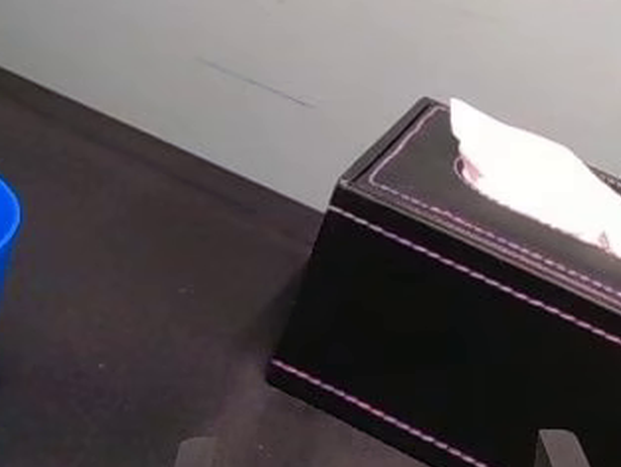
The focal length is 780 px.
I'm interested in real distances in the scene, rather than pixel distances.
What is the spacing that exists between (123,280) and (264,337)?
0.219 ft

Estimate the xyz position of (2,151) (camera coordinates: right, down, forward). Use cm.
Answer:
(-15.8, -4.2, 40.2)

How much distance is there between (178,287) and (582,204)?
6.90 inches

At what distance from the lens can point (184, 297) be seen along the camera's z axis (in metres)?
0.346

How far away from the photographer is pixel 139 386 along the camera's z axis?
29.4 centimetres

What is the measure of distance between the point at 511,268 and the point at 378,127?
442mm

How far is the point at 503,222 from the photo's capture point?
0.280 metres

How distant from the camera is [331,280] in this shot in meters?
0.285

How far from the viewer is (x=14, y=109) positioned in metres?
0.441

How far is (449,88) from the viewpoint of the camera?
648 mm

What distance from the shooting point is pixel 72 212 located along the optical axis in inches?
14.74

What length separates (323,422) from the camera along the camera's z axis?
1.005ft

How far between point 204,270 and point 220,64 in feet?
1.286

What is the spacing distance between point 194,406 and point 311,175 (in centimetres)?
45.3

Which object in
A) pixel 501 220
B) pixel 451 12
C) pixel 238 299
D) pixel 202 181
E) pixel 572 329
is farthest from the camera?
pixel 451 12

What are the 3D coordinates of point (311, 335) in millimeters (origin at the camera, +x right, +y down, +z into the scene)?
(1, 39, 299)

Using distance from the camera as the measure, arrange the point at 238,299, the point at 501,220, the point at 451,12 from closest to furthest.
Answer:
1. the point at 501,220
2. the point at 238,299
3. the point at 451,12

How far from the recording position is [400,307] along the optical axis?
0.279 metres

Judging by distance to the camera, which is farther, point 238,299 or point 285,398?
point 238,299

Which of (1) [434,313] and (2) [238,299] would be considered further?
(2) [238,299]

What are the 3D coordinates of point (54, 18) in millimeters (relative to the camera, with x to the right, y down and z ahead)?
(-251, -211, 763)

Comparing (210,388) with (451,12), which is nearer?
(210,388)

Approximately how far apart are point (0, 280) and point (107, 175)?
193 mm
